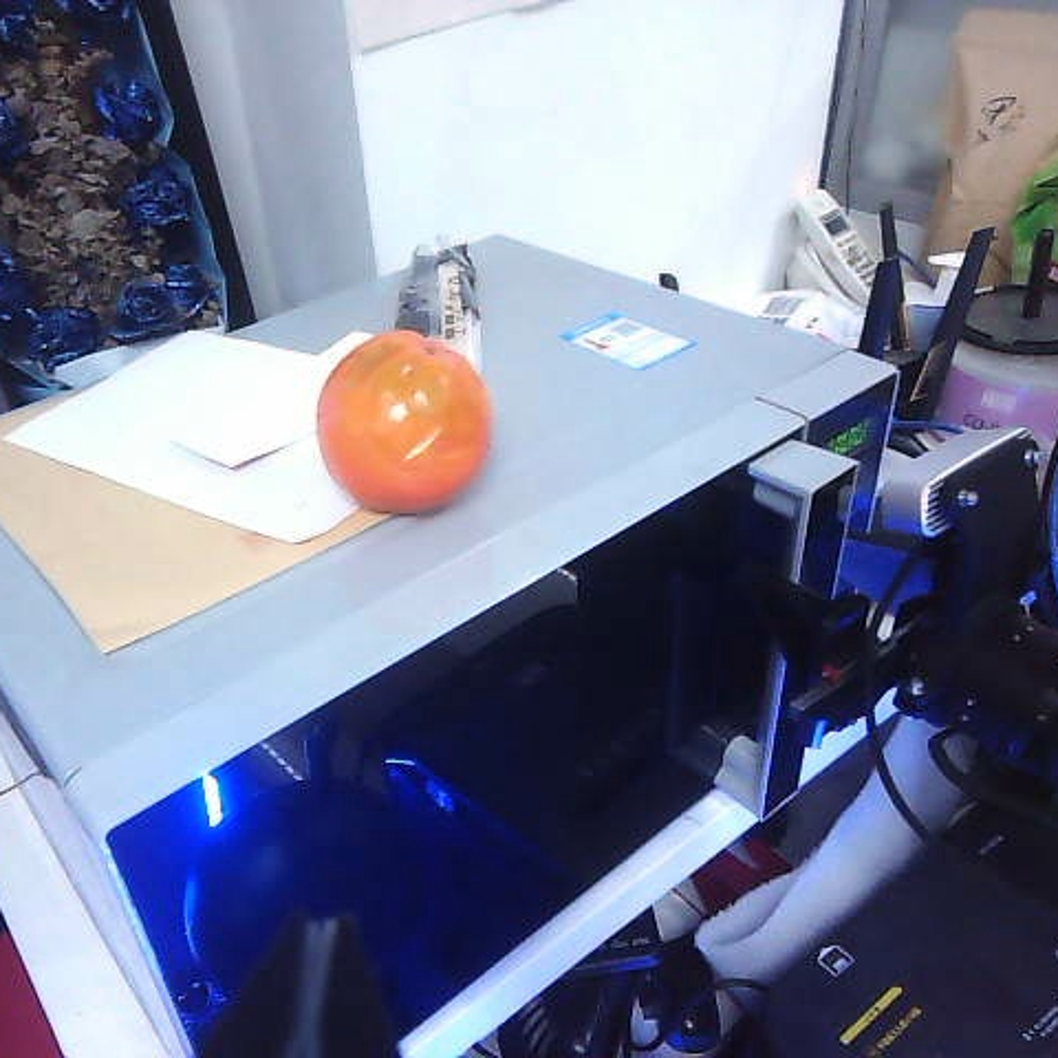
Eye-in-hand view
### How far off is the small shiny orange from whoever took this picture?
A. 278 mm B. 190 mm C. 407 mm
C

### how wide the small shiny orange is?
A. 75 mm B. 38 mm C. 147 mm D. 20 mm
A

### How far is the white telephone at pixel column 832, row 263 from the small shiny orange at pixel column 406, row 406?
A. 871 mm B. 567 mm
A

